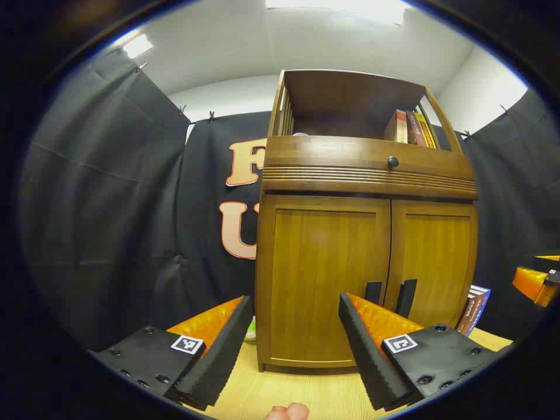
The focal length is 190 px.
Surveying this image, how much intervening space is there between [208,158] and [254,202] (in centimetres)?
46.8

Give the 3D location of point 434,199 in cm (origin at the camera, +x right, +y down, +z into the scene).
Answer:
(35.1, -3.0, 32.0)

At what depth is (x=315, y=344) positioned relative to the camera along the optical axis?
0.32 metres

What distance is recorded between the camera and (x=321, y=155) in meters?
0.38

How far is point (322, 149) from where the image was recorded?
0.38m

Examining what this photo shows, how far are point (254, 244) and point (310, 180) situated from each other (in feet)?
2.03

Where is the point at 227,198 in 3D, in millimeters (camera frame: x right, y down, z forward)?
(-287, -74, 982)

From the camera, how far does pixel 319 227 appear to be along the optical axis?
14.23 inches

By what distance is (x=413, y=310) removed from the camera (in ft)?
0.94

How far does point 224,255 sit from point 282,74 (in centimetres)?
101.4

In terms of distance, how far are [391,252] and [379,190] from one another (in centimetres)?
14.9

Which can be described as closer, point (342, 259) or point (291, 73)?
point (342, 259)

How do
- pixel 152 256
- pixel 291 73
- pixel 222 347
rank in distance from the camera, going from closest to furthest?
pixel 222 347 → pixel 291 73 → pixel 152 256

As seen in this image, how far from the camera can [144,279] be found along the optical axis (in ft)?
2.05

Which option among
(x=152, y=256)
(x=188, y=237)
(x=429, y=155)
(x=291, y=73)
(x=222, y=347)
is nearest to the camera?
(x=222, y=347)

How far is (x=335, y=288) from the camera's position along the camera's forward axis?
336mm

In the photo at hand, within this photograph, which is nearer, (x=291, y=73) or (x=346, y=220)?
(x=346, y=220)

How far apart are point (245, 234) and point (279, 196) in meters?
0.59

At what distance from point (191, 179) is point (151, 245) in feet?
1.60

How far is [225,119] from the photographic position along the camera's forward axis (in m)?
1.17

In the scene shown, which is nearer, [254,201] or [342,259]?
[342,259]

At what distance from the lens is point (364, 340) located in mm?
70

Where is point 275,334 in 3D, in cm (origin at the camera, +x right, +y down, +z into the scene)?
(-1.8, 32.3, 33.9)
